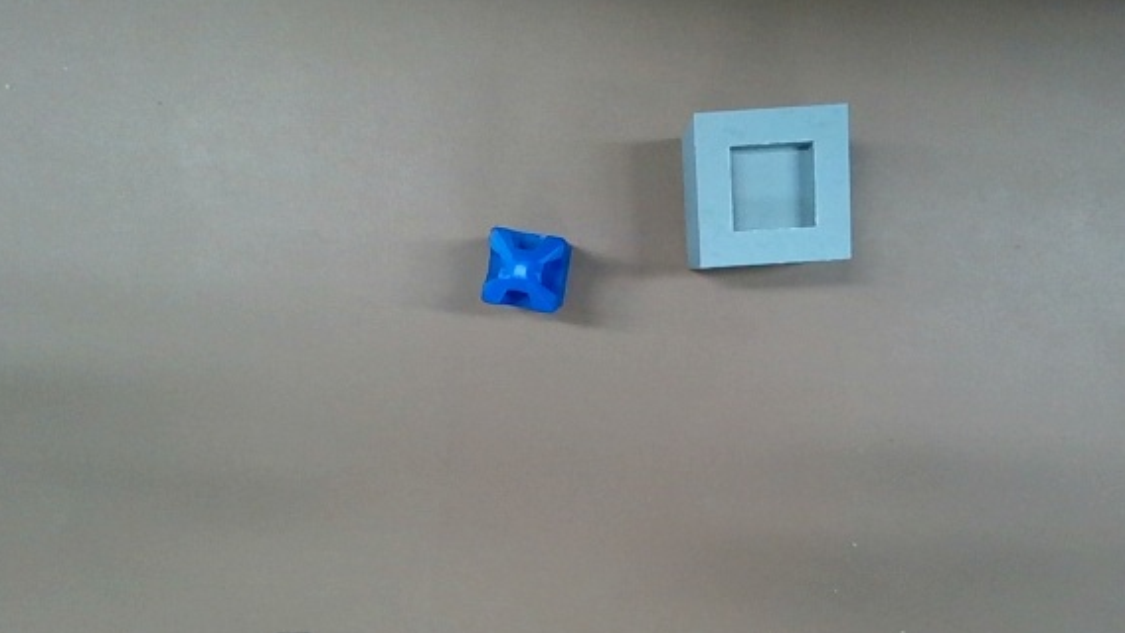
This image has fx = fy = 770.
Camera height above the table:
54 centimeters.
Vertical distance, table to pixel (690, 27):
0 centimeters.
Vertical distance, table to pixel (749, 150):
7 centimeters.
